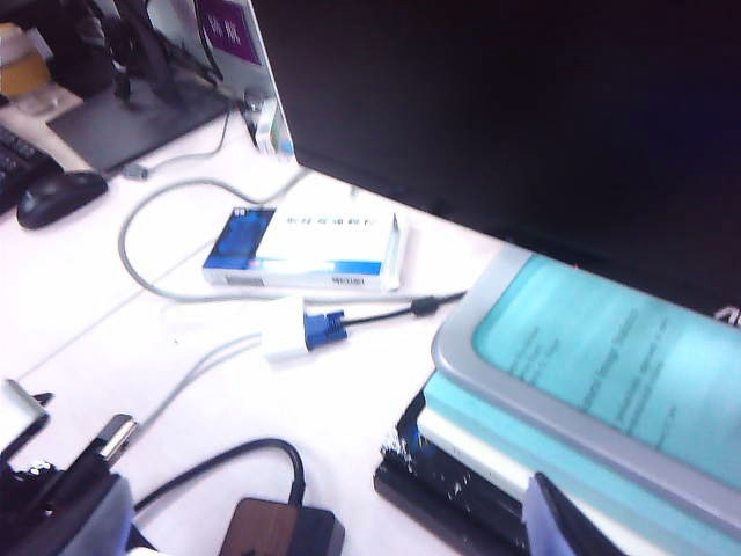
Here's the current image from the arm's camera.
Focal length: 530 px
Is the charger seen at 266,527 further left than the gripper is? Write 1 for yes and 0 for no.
1

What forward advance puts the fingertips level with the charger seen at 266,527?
14.9 centimetres

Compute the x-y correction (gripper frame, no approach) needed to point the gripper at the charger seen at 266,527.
6.7 centimetres to the left and 24.4 centimetres down

